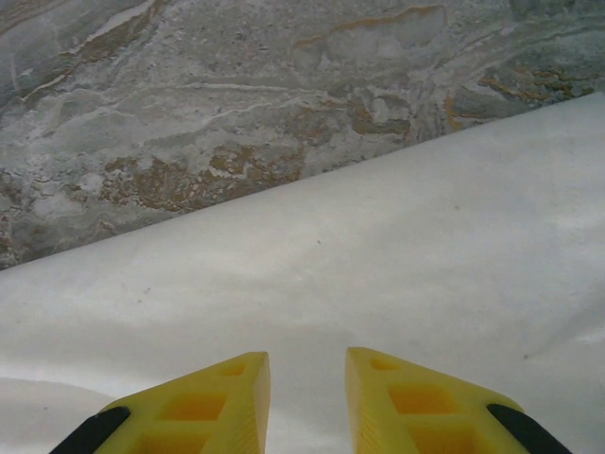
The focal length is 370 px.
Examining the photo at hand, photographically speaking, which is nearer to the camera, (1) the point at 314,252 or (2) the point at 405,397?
(2) the point at 405,397

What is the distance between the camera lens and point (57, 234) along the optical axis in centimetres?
22.1

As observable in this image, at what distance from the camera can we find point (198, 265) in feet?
0.63

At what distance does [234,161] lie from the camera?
186 mm

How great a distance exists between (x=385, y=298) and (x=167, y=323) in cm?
11.6

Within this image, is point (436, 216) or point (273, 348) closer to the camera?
point (436, 216)

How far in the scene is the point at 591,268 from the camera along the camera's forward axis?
0.459ft

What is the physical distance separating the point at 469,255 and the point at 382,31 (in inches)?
4.15

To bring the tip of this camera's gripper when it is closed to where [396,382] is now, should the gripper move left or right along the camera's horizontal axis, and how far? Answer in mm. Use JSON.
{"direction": "right", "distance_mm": 17}

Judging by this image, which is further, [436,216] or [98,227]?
[98,227]

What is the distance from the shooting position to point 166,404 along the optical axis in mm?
67

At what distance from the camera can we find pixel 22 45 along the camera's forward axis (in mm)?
231

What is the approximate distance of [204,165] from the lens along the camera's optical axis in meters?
0.19

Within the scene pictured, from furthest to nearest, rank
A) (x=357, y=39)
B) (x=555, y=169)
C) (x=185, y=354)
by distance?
(x=185, y=354), (x=357, y=39), (x=555, y=169)

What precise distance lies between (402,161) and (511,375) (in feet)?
0.32

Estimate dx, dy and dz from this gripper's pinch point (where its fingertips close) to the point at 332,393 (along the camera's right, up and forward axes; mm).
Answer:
(12, -42, 77)

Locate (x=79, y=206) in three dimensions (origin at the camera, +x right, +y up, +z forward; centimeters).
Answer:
(-13.2, 1.2, 21.6)

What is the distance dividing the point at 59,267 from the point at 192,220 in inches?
3.72

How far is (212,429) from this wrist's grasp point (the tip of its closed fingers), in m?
0.04

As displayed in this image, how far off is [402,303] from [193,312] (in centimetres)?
10.6

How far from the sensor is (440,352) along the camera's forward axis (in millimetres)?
156

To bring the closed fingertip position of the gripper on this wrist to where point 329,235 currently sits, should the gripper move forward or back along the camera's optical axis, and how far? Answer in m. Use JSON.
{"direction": "forward", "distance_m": 0.078}

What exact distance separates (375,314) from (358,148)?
0.246 feet

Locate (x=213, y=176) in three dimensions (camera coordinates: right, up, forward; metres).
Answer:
(-0.046, 0.026, 0.189)

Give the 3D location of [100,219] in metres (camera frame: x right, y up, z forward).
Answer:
(-0.117, 0.004, 0.211)

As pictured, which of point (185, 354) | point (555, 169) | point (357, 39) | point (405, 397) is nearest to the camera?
point (405, 397)

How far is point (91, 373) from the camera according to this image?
21.3 cm
